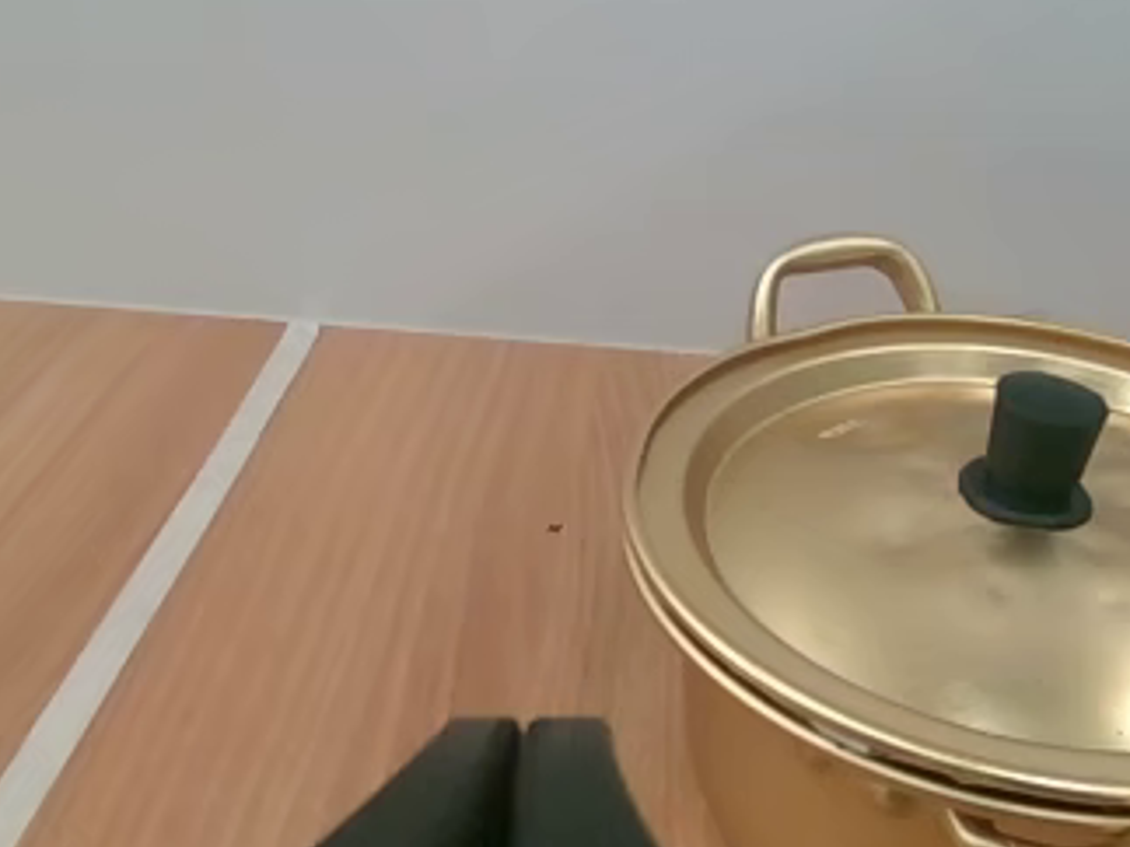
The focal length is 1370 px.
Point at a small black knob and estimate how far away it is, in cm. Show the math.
Position in the image: (1051, 421)
Endpoints: (1020, 522), (1046, 377)
Apparent size = √((1046 - 1020)² + (522 - 377)²) = 147 px
Real size ≈ 3.0 cm
Distance = focal length · real size / apparent size = 1370 · 3.0 / 147 = 28.0 cm
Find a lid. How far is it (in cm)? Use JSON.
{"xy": [1026, 558], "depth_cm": 26.6}
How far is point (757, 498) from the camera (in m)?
0.29
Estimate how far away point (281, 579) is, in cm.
36.9
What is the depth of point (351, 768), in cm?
31.1
